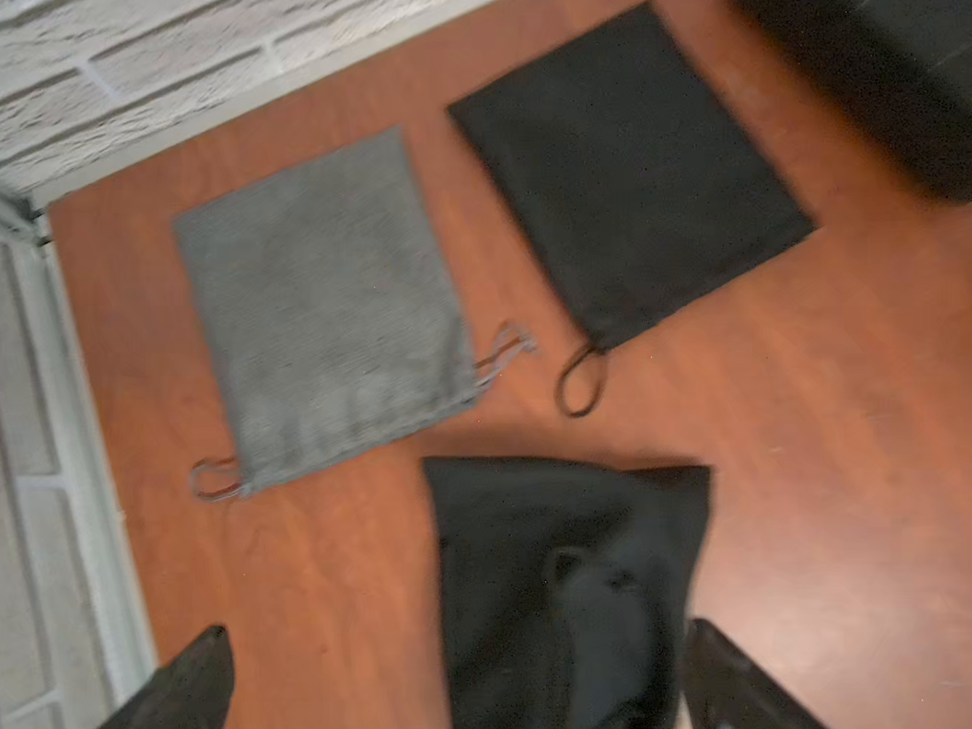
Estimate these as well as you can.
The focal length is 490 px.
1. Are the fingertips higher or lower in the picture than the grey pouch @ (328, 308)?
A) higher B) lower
B)
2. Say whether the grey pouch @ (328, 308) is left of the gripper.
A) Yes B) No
A)
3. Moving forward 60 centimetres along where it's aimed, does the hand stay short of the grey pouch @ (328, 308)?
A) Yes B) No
B)
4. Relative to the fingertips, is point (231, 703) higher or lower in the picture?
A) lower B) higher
A)
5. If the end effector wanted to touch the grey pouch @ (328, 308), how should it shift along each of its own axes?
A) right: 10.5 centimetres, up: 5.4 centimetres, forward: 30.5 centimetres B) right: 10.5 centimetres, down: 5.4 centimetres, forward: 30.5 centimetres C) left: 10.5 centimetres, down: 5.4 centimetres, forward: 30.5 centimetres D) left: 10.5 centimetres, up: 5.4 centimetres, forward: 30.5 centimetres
C)
